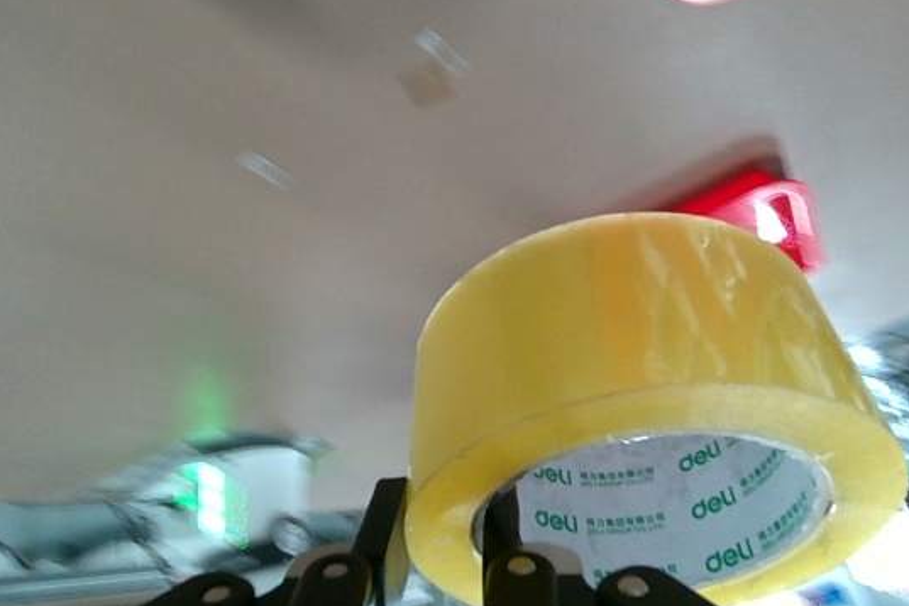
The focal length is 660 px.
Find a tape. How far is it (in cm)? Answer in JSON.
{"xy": [642, 369], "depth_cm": 11.4}
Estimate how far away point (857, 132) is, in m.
0.55
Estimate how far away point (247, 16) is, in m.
0.32
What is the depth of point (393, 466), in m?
1.10
